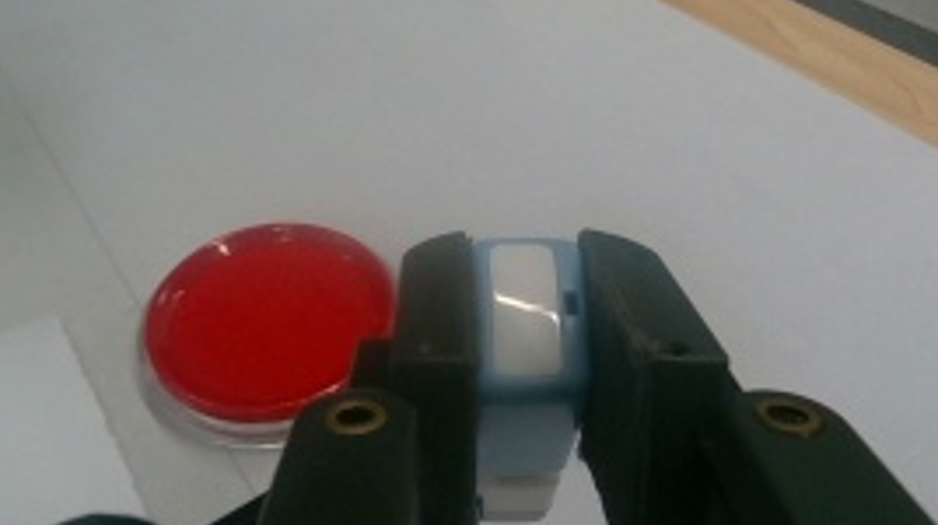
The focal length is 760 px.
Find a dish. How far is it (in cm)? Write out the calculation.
Pixel: (267, 320)
Opposite edges: (171, 407), (349, 239)
Apparent size = √((349 - 171)² + (407 - 239)²) = 245 px
Physical size ≈ 7.6 cm
Distance from the camera = focal length · physical size / apparent size = 760 · 7.6 / 245 = 23.6 cm
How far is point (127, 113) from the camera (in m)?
0.325
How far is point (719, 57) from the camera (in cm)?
36.3
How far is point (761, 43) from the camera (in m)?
0.411
